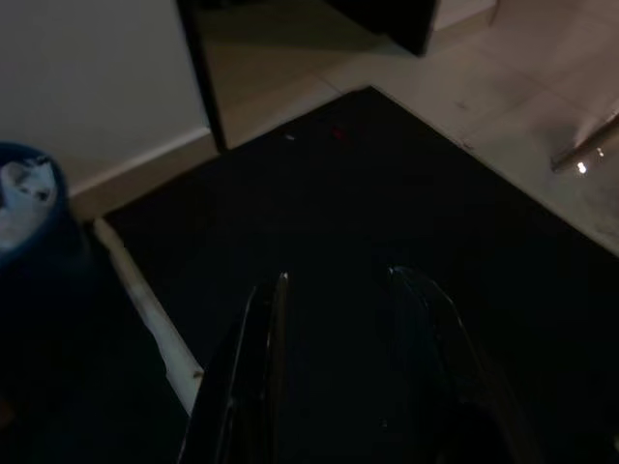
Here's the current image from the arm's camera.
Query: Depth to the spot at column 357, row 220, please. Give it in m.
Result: 0.873 meters
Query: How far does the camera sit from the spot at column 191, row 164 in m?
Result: 0.955 meters
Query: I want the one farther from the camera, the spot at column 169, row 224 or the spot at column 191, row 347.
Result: The spot at column 169, row 224
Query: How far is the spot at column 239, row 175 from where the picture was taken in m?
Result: 0.952 meters
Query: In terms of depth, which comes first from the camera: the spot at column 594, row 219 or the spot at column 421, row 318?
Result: The spot at column 421, row 318
